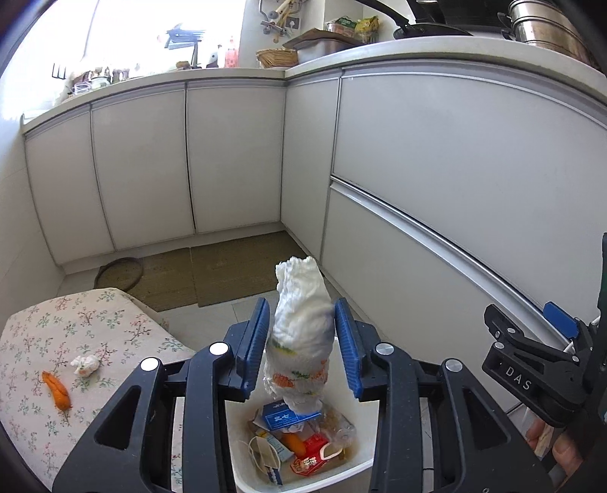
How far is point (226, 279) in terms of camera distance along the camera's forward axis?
854 mm

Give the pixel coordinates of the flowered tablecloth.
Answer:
[46,341]

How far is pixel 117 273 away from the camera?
785 mm

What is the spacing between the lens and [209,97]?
690 mm

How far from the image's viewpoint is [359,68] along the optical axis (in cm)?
44.3

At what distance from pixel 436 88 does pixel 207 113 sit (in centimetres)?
76.6

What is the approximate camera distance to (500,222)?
260mm

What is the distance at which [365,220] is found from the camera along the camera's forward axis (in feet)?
1.840

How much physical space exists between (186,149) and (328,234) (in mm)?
620

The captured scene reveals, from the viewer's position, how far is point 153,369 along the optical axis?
0.060 metres

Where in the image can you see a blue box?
(283, 415)

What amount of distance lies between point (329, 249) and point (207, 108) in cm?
68.8

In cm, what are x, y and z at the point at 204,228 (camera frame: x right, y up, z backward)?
(-43.1, 8.7, -96.0)

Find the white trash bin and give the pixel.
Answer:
[360, 456]

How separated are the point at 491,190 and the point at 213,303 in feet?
2.669

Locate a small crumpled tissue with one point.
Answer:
[85, 365]

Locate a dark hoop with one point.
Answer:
(118, 273)

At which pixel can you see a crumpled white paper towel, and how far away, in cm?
[302,334], 10.0 cm

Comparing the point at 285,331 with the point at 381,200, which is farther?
the point at 381,200

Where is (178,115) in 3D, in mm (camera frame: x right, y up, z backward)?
(-460, 488, -672)

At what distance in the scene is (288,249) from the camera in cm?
104.9

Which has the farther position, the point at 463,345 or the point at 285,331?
the point at 463,345

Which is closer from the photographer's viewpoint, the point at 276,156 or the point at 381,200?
the point at 381,200
